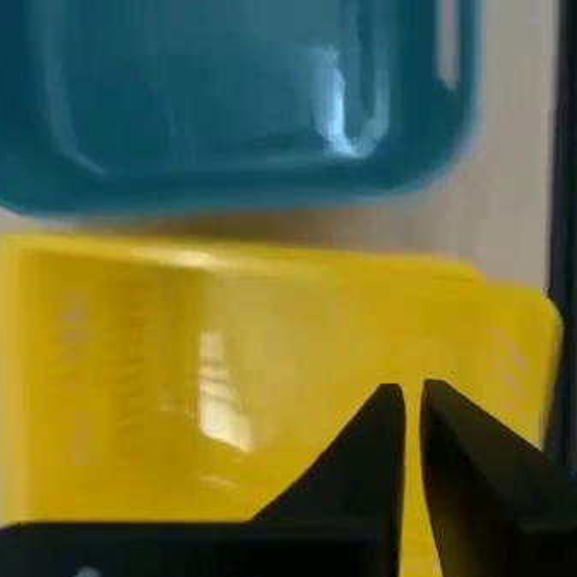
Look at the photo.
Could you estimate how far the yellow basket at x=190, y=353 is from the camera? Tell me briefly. Somewhere near 9.4 inches.
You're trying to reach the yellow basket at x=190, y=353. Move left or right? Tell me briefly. Hmm, left.
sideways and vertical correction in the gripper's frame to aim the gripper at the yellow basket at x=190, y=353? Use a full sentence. It's 3.2 inches to the left and 1.8 inches down in the gripper's frame.
